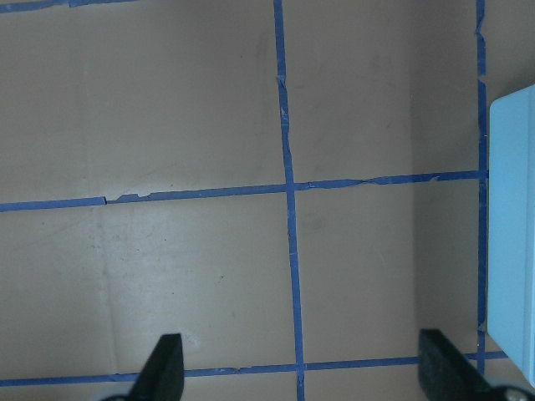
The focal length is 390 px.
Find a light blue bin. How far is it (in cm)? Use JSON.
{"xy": [512, 185], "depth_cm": 43.3}
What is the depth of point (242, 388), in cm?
52.2
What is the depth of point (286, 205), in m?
0.487
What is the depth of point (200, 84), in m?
0.468
